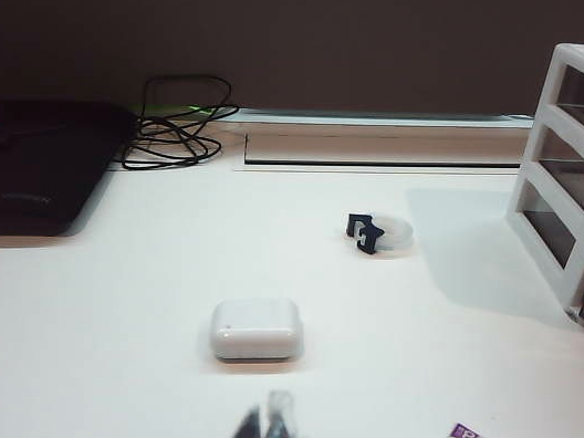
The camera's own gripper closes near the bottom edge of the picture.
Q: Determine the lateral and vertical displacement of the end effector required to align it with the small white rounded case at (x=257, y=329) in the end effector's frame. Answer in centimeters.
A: 2.7 cm left and 12.2 cm down
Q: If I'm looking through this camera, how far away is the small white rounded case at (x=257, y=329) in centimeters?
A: 30.5 cm
